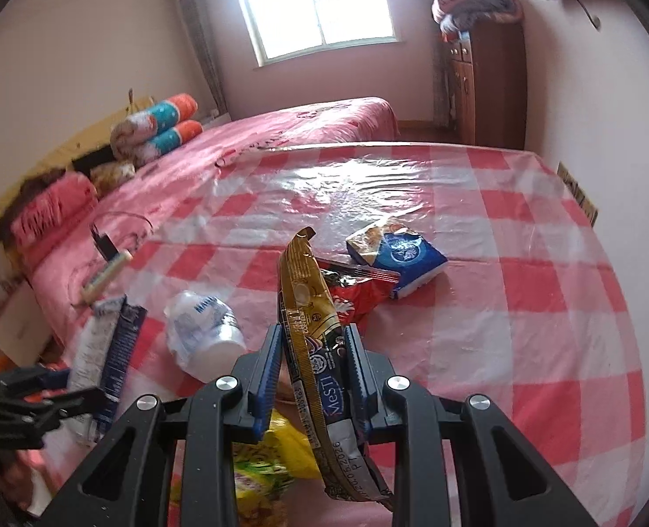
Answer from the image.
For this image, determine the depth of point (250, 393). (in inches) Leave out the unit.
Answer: 3.0
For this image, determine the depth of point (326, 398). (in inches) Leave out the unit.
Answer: 3.9
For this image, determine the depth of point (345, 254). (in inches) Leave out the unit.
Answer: 9.4
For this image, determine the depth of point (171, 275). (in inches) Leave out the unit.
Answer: 10.8
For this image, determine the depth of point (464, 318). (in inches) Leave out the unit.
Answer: 6.6
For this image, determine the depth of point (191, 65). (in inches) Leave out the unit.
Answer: 85.6
